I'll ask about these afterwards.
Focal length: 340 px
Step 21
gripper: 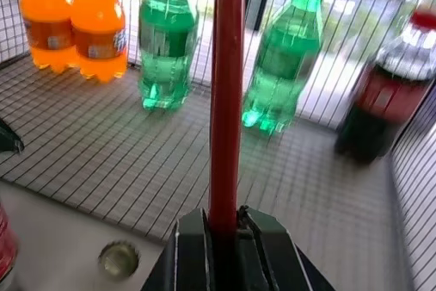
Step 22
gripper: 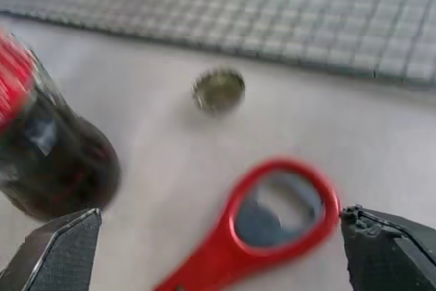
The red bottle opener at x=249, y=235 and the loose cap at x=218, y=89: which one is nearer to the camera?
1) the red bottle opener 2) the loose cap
1

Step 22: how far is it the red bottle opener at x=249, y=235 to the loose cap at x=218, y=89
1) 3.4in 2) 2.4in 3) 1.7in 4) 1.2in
1

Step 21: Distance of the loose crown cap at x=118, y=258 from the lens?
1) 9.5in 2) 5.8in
1

